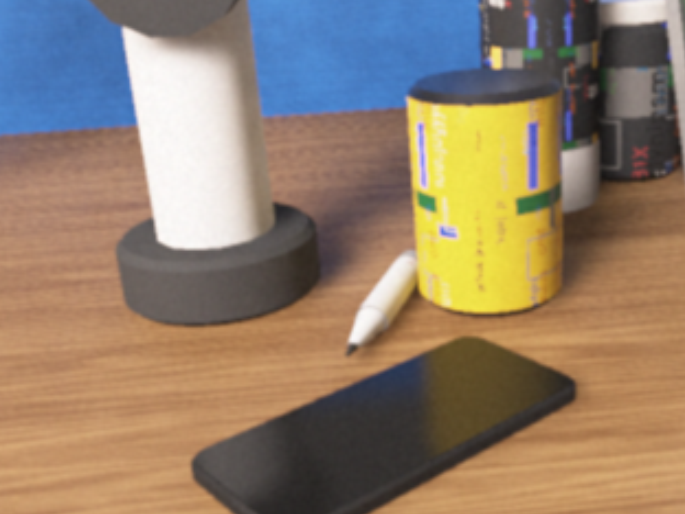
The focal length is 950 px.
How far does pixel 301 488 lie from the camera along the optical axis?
327mm

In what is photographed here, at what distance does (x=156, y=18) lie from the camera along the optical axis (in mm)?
434

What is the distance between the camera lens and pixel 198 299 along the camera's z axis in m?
0.472

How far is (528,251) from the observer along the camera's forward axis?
17.54 inches

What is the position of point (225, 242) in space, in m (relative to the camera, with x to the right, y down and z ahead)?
(-0.058, -0.007, 0.485)

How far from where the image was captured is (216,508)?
1.101 feet

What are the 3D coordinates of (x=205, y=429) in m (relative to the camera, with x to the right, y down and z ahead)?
(-0.054, 0.069, 0.387)

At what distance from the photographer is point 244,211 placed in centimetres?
48.5

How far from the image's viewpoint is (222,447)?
0.358 metres

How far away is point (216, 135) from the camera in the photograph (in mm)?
467
